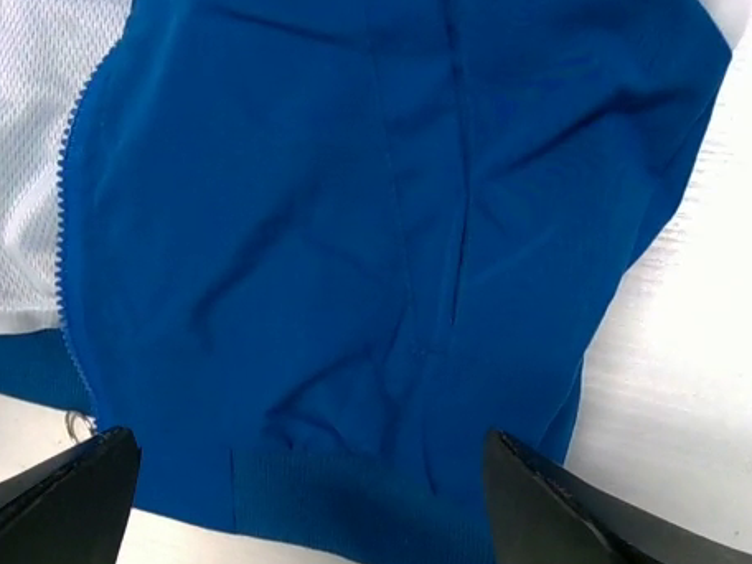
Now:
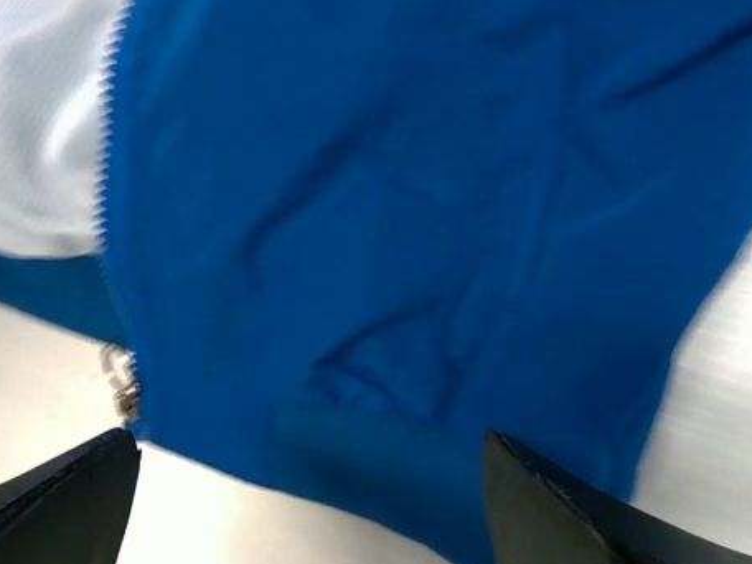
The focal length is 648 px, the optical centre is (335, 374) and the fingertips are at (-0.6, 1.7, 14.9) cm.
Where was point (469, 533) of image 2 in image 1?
[424, 557]
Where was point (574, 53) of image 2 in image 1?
[465, 134]
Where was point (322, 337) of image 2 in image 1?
[272, 387]
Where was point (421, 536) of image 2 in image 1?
[379, 563]
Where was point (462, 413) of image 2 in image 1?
[404, 445]
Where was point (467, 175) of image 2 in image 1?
[386, 239]
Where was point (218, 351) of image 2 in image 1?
[177, 408]
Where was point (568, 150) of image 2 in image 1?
[468, 213]
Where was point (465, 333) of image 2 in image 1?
[400, 374]
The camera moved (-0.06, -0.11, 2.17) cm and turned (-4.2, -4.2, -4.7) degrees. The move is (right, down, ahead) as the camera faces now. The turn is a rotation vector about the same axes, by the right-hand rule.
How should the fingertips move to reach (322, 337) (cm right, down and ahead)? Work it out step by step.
Same point in image 1: (272, 387)
Lens distortion: small
With the camera's turn undone = (272, 387) rotated by (4.2, 4.2, 4.7) degrees = (321, 336)
Disparity in x = 321 - 322 = -1 px, too small to triangulate
Depth by eye ≈ 19.6 cm
Right of the camera = (x - centre x) * depth / focal length = (322 - 335) * 19.6 / 648 = -0.4 cm
Down from the camera = (y - centre y) * depth / focal length = (337 - 374) * 19.6 / 648 = -1.1 cm
Offset = (right, down, depth) - fingertips = (-0.4, -1.1, 19.6) - (-0.6, 1.7, 14.9) = (0.2, -2.8, 4.7) cm
Between the fingers? no
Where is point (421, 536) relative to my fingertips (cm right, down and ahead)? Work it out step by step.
Same point in image 1: (379, 563)
Lens distortion: small
With the camera's turn undone = (379, 563) rotated by (4.2, 4.2, 4.7) degrees = (412, 518)
Disparity in y = 518 - 536 = -18 px
Pixels from centre = 518 - 374 = 144 px
Depth = (focal length * move down - pixels from centre * move ahead) / disparity = (648 * (-0.11) - 144 * 2.17) / (-18) = (-71.28 - 312.48) / (-18) = -383.76 / (-18) = 21.3 cm
Right of the camera = (x - centre x) * depth / focal length = (421 - 335) * 21.3 / 648 = 2.8 cm
Down from the camera = (y - centre y) * depth / focal length = (536 - 374) * 21.3 / 648 = 5.3 cm
Offset = (right, down, depth) - fingertips = (2.8, 5.3, 21.3) - (-0.6, 1.7, 14.9) = (3.4, 3.6, 6.4) cm
Between the fingers? no
